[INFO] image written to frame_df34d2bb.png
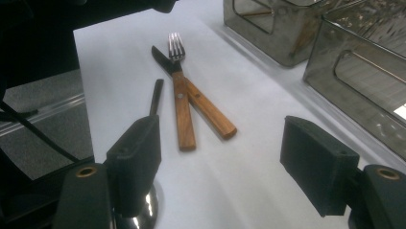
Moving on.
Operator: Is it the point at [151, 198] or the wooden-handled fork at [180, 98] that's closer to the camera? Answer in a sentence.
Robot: It looks like the point at [151, 198] is nearer.
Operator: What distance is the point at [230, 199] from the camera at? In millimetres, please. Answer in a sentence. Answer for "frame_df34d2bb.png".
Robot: It's about 169 mm away.
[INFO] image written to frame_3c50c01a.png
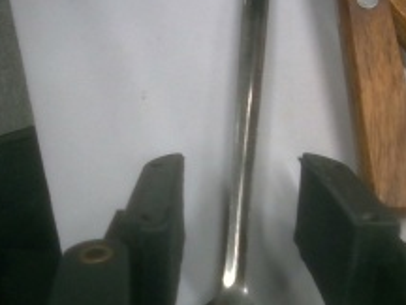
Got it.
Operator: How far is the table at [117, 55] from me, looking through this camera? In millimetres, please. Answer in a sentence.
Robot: I'd say 136 mm.
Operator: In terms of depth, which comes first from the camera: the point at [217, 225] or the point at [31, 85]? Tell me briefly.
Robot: The point at [217, 225].
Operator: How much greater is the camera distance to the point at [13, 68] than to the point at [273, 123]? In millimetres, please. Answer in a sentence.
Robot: That's about 821 mm.
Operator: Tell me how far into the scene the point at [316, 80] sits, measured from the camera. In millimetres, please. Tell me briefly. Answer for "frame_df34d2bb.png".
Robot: Maybe 223 mm.
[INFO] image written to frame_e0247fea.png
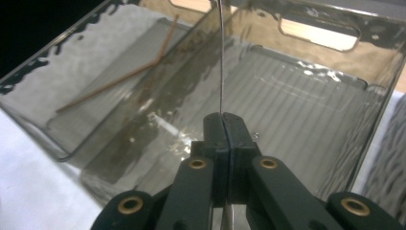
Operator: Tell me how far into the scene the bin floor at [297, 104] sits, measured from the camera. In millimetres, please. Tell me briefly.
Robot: Maybe 238 mm.
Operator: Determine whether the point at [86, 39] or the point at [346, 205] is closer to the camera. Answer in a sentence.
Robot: It's the point at [346, 205].
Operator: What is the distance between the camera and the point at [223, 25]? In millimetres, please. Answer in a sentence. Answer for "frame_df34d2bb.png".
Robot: It's 342 mm away.
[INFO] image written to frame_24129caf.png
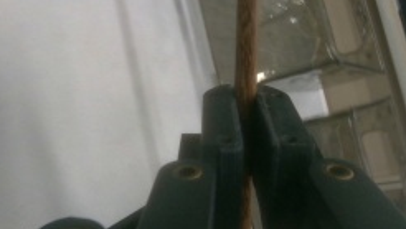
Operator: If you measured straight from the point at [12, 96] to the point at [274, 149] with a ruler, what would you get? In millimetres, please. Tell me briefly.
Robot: Approximately 91 mm.
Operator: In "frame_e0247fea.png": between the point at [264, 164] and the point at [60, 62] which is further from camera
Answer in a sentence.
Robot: The point at [60, 62] is farther.
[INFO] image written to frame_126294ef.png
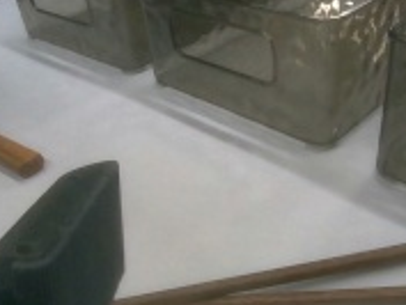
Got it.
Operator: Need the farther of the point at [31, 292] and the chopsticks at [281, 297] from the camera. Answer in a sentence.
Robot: The chopsticks at [281, 297] sit farther back.
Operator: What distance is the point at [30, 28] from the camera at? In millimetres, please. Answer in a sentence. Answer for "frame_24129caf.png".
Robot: I'd say 130 mm.
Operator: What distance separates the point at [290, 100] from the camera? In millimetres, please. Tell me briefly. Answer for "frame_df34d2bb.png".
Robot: Around 230 mm.
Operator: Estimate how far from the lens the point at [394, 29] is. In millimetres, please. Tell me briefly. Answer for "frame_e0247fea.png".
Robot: Close to 183 mm.
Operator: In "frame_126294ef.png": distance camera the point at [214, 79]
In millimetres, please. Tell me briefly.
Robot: Roughly 313 mm.
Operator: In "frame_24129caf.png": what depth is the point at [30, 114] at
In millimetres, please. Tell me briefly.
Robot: Depth: 124 mm.
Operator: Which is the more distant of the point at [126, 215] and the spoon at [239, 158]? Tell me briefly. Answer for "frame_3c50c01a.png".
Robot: The spoon at [239, 158].
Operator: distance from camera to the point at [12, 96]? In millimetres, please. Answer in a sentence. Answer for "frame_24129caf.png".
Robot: That's 120 mm.
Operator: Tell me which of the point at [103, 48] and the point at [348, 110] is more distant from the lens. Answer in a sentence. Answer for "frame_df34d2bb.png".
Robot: The more distant is the point at [103, 48].
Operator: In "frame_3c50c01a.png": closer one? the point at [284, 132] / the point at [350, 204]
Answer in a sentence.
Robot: That's the point at [350, 204].
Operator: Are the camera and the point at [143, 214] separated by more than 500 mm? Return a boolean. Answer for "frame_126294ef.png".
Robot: False
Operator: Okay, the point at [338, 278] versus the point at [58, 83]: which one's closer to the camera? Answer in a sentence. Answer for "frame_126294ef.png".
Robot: The point at [338, 278] is the nearer one.
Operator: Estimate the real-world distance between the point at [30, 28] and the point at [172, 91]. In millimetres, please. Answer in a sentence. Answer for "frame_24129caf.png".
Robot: They're about 81 mm apart.
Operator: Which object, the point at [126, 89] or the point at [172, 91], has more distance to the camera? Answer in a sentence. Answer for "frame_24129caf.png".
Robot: The point at [172, 91] is further.
